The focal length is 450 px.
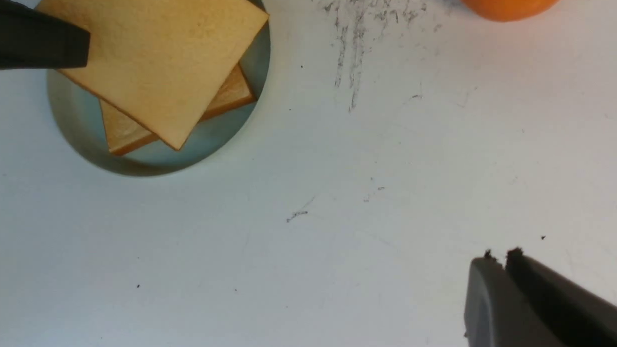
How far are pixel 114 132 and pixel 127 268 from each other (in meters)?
0.107

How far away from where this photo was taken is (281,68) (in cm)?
35.9

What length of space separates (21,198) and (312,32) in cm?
28.1

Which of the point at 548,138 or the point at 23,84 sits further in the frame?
the point at 23,84

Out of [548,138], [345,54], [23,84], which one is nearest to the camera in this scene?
[548,138]

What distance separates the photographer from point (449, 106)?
1.059 ft

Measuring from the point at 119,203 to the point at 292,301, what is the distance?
16.3cm

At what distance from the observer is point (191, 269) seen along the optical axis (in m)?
0.346

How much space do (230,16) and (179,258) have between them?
182 mm

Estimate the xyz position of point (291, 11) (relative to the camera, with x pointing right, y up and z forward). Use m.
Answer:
(-0.013, 0.129, 0.366)

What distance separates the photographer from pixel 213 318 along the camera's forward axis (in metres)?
0.335

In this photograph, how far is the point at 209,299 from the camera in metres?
0.339

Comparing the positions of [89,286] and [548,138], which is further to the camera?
[89,286]

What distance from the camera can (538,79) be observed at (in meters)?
0.312

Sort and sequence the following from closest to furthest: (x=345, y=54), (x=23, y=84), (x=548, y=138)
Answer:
(x=548, y=138)
(x=345, y=54)
(x=23, y=84)

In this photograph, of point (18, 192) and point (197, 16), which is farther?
point (18, 192)

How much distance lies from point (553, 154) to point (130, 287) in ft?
1.059

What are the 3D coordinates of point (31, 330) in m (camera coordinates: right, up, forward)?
(-0.221, -0.126, 0.369)

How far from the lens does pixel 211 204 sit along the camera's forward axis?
35.2 cm

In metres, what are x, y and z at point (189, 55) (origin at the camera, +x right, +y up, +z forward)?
(-0.082, 0.082, 0.321)

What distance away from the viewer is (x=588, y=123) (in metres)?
0.299

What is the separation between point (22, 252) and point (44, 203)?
0.144ft

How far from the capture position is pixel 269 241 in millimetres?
336
